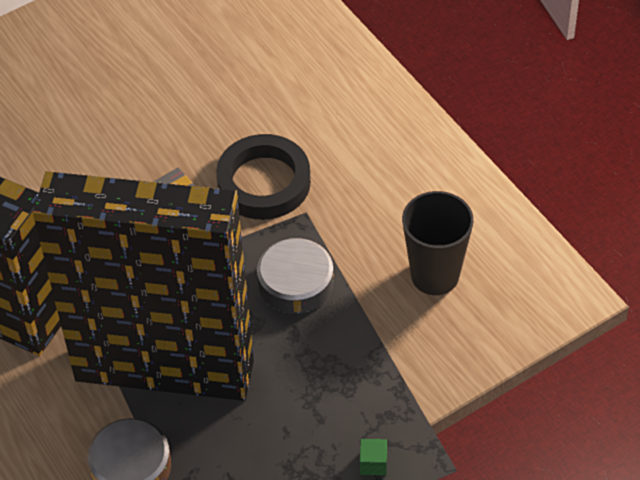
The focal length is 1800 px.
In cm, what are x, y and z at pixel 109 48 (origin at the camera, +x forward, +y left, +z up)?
(225.7, 26.5, 24.1)

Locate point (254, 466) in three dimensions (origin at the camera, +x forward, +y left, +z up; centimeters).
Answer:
(189.5, 6.9, -23.9)

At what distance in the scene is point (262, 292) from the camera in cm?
200.8

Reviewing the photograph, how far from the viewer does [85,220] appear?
1.716 metres

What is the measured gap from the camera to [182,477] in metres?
1.889

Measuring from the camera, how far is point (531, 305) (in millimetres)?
2009

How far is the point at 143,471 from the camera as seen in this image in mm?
1854

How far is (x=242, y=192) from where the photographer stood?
2084mm

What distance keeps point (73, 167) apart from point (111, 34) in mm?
217

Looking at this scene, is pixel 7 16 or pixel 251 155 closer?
pixel 251 155

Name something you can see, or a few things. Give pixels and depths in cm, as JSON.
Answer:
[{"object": "box", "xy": [148, 283], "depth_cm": 178.6}]

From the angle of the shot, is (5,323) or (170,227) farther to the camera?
(5,323)

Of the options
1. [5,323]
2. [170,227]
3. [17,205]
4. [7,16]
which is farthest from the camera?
[7,16]

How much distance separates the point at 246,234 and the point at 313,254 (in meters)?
0.103

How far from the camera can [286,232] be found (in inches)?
81.78

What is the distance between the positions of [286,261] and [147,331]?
218mm

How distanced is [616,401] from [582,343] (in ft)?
2.682

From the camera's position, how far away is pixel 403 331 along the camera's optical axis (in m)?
1.992
